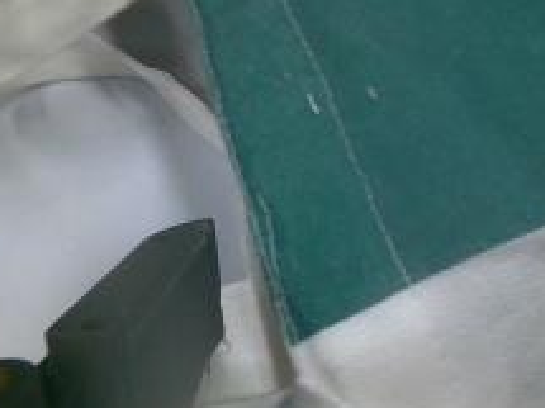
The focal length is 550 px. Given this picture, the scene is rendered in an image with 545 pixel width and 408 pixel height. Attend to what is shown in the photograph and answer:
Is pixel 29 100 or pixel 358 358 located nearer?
pixel 358 358

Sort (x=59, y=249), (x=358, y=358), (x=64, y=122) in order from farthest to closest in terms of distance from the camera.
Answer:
(x=64, y=122)
(x=59, y=249)
(x=358, y=358)

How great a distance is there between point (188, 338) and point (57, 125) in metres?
0.187

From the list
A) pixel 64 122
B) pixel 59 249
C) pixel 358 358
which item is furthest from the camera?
pixel 64 122

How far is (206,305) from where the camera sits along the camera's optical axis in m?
0.093

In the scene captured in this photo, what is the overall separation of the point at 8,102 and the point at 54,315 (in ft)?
0.344

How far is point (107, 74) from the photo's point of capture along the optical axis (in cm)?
26.0

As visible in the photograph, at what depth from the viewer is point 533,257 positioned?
136 mm

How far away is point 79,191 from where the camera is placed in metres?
0.230

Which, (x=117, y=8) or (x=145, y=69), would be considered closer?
(x=117, y=8)

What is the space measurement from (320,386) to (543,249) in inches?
2.69

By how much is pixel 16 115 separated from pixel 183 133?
0.071m

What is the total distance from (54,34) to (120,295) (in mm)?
168

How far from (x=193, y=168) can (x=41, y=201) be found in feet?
0.190

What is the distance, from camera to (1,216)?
22.8 cm

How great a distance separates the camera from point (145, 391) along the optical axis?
0.073 metres

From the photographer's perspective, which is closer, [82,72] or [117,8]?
[117,8]

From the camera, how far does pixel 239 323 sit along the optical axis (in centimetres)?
14.4

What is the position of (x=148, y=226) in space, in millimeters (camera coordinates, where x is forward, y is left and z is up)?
(217, 45, -9)

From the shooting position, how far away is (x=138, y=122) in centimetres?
24.6

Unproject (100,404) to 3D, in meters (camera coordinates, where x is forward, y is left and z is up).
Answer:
(0.069, 0.020, -0.024)

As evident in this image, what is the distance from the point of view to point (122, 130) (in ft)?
0.801

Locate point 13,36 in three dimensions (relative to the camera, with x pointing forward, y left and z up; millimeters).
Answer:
(214, 89, 59)
